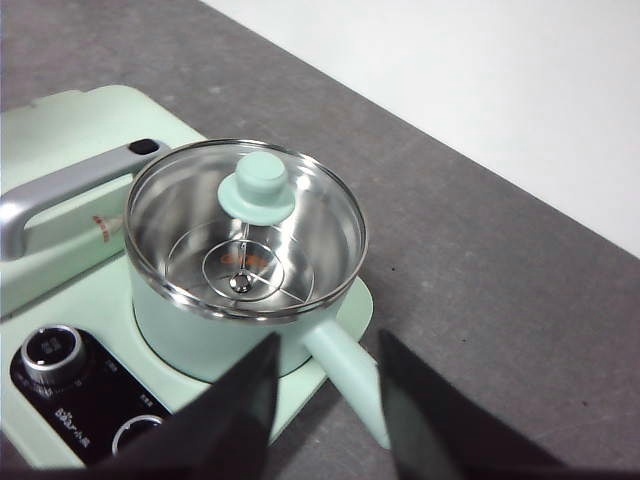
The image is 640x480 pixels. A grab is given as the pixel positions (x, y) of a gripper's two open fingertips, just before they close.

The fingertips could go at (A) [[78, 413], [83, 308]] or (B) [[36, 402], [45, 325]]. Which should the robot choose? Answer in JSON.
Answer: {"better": "B", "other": "slips"}

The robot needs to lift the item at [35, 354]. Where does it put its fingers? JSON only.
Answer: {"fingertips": [[29, 327], [86, 395]]}

